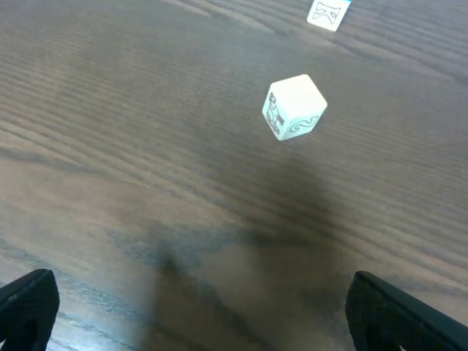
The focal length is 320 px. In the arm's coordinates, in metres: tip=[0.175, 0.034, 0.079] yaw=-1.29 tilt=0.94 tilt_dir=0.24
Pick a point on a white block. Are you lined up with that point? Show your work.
White block: at (296, 105)
Spot straight below the gripper: (188, 312)
Error right in the picture ≈ 0.068 m
Error up in the picture ≈ 0.123 m
Picture right, in the arm's axes = (cos(yaw), sin(yaw)) = (cos(-1.29), sin(-1.29)) = (0.277, -0.961)
Picture up, in the arm's axes = (-sin(yaw), cos(yaw)) = (0.961, 0.277)
Move = error right × picture right + error up × picture up = 0.068 × (0.277, -0.961) + 0.123 × (0.961, 0.277) = (0.137, -0.031) m
Target = tip + move = (0.175, 0.034) + (0.137, -0.031) = (0.312, 0.003) m
Distance to move = √(0.137² + (-0.031)²) = 0.140 m
Lined up (within 0.02 m)? 0.140 ≥ 0.02, so no
